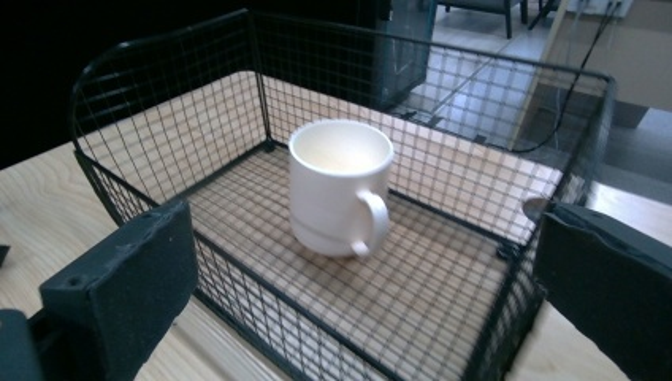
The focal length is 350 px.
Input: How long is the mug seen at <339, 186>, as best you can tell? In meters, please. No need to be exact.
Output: 0.12
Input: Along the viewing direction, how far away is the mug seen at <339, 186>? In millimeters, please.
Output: 240
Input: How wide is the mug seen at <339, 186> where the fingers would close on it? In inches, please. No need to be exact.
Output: 3
